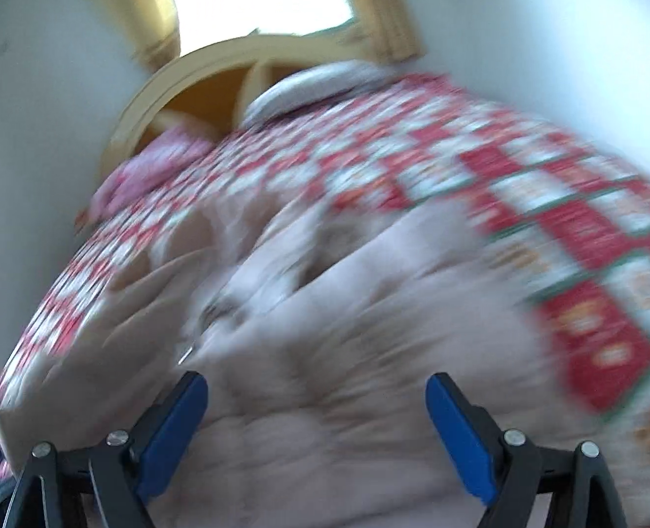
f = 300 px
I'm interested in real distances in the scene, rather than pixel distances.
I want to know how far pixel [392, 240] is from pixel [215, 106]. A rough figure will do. 57 in.
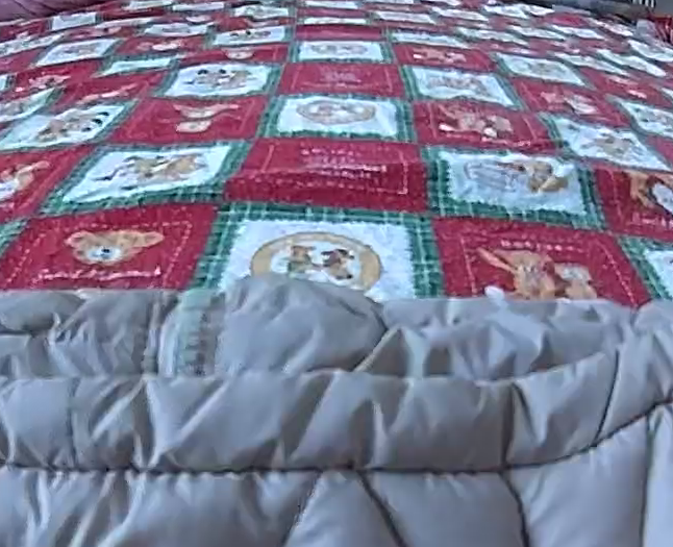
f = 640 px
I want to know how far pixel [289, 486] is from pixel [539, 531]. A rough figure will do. 2 in.
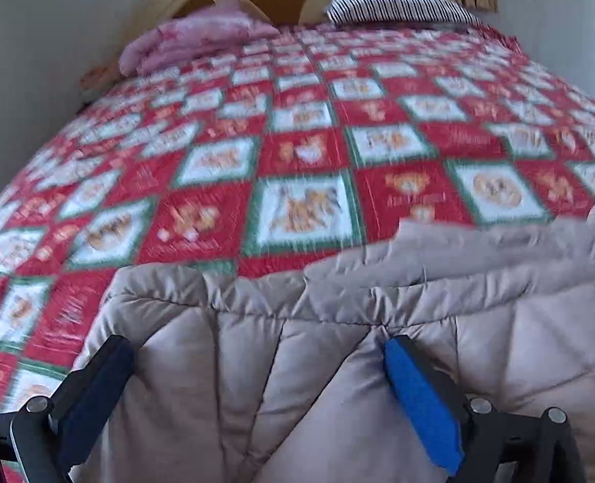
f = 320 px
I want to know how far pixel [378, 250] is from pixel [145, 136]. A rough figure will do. 16 in.
